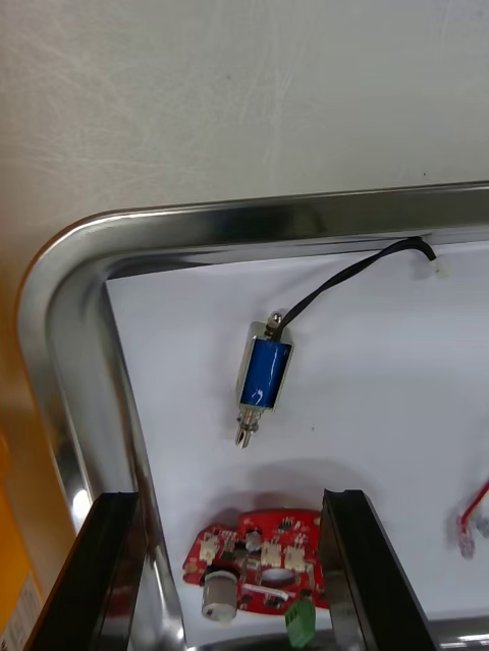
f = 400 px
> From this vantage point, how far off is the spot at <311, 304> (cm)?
approx. 14.9 cm
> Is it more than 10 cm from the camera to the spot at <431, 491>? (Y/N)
Y
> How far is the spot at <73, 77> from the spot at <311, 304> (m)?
approx. 0.109 m
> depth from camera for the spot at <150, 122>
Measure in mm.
approx. 129 mm
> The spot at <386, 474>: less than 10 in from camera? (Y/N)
Y
